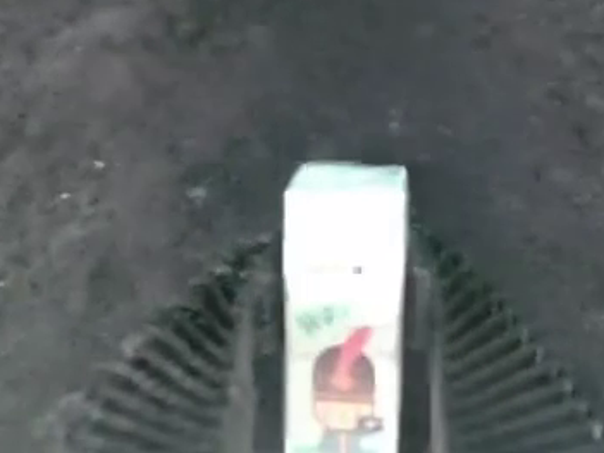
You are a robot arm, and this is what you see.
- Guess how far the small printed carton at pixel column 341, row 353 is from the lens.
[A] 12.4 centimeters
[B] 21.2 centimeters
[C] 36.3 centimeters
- [A] 12.4 centimeters
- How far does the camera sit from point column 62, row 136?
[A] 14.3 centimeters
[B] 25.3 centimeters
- [A] 14.3 centimeters
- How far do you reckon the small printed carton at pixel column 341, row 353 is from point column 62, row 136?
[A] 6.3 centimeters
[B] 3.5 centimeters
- [A] 6.3 centimeters
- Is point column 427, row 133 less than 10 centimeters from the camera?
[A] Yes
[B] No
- [B] No
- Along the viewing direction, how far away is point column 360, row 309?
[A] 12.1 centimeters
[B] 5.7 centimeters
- [A] 12.1 centimeters
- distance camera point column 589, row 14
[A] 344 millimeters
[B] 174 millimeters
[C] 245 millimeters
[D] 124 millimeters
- [D] 124 millimeters
